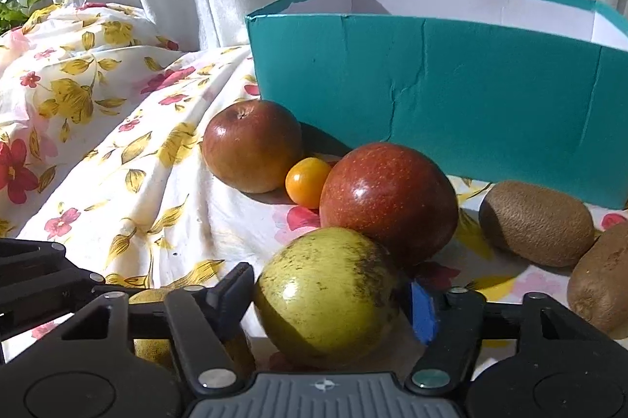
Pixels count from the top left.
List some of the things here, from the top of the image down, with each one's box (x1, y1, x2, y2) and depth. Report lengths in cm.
- reddish-brown round fruit: [202, 100, 303, 194], 21.4 cm
- reddish-brown round fruit: [319, 142, 458, 267], 15.0 cm
- small orange fruit: [285, 157, 331, 209], 21.3 cm
- brown kiwi: [478, 181, 595, 268], 15.4 cm

